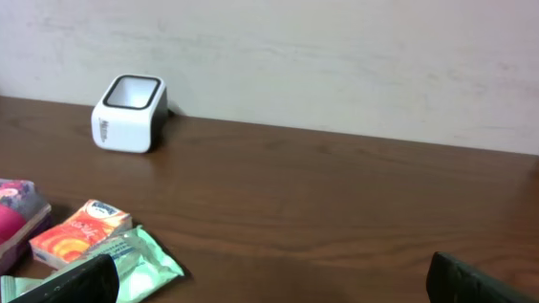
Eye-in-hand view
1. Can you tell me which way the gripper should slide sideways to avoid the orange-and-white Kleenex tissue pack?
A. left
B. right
B
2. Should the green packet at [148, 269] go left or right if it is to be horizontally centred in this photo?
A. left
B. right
B
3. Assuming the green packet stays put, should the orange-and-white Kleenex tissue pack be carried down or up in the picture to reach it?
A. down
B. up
A
